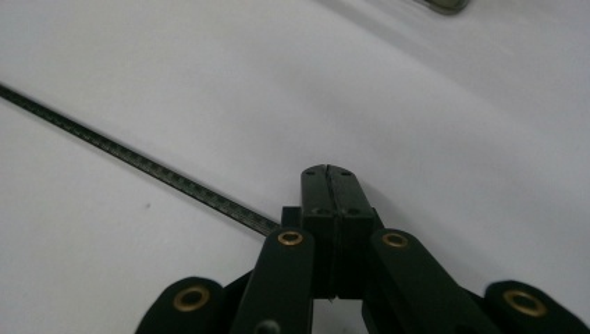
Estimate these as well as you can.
Q: How far is the surface at x=48, y=150 from where the picture was taken?
A: around 12.0 centimeters
Q: Find the depth of the surface at x=123, y=281.
A: around 10.2 centimeters
Q: What distance is the surface at x=355, y=238 from the camera at?
A: around 7.3 centimeters
